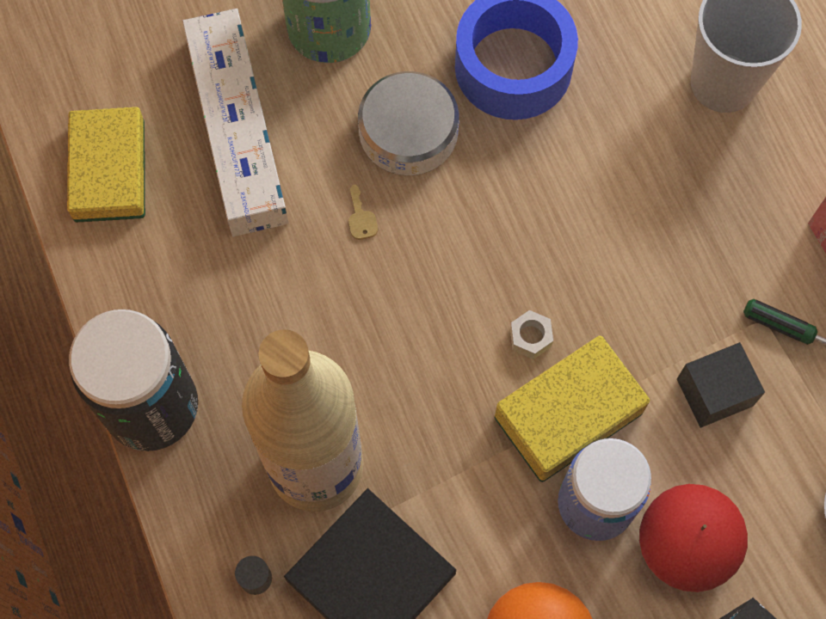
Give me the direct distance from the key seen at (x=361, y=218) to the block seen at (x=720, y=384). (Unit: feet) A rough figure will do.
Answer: 1 foot
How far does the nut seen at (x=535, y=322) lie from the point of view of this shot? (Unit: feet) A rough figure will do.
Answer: 4 feet
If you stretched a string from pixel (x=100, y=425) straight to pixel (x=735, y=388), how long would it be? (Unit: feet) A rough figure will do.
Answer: 4 feet
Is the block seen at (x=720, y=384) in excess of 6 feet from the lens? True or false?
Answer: false
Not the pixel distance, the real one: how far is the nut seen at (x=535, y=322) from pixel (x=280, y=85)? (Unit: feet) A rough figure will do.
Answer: 1 foot
